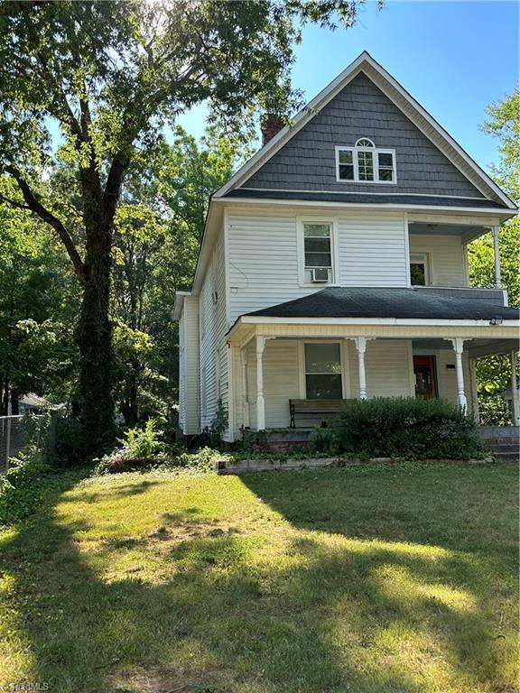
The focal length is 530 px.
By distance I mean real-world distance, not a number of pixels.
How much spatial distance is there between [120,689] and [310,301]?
1073 cm

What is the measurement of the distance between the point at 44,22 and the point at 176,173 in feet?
34.7

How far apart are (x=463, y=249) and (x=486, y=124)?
15.6m

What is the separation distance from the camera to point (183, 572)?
4.34 metres

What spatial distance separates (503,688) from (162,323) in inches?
1377

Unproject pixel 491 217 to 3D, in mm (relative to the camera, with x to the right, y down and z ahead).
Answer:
(6455, -3611, 14898)

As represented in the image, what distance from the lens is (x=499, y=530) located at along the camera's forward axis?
5.41 meters

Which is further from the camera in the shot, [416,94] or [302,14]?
[416,94]

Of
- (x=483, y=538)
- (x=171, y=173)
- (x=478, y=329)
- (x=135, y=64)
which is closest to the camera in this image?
(x=483, y=538)

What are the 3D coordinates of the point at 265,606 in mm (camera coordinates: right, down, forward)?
(39, 1750, 3592)

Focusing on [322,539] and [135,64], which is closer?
[322,539]

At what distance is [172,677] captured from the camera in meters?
2.75

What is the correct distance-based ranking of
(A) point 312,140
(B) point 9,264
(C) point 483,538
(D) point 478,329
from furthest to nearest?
(B) point 9,264 > (A) point 312,140 > (D) point 478,329 > (C) point 483,538

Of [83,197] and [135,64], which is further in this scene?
[83,197]

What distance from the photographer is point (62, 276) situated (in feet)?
105

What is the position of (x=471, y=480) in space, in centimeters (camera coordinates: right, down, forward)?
(339, 214, 855)

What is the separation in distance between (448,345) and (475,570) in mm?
11563

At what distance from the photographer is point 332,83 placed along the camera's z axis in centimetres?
1475

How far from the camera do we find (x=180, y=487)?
877 cm

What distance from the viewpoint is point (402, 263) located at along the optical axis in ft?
47.6

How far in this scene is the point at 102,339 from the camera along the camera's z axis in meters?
15.5

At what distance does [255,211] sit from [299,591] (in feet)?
37.2

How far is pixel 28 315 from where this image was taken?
26.5 metres
